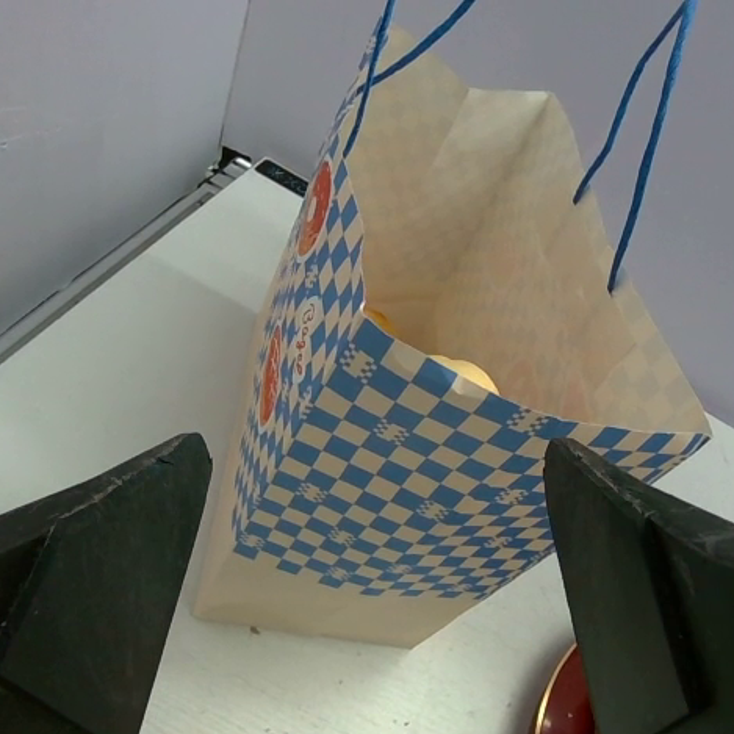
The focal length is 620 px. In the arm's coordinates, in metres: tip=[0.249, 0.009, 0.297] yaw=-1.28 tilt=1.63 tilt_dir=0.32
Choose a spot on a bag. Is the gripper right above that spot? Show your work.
Bag: at (381, 507)
Where the gripper would land: (178, 731)
Error right in the picture ≈ 0.046 m
Error up in the picture ≈ 0.055 m
Picture right, in the arm's axes = (cos(yaw), sin(yaw)) = (cos(-1.28), sin(-1.28)) = (0.287, -0.958)
Picture up, in the arm's axes = (-sin(yaw), cos(yaw)) = (0.958, 0.287)
Move = error right × picture right + error up × picture up = 0.046 × (0.287, -0.958) + 0.055 × (0.958, 0.287) = (0.066, -0.028) m
Target = tip + move = (0.249, 0.009) + (0.066, -0.028) = (0.315, -0.019) m
Distance to move = √(0.066² + (-0.028)²) = 0.072 m
Lined up (within 0.02 m)? 0.072 ≥ 0.02, so no
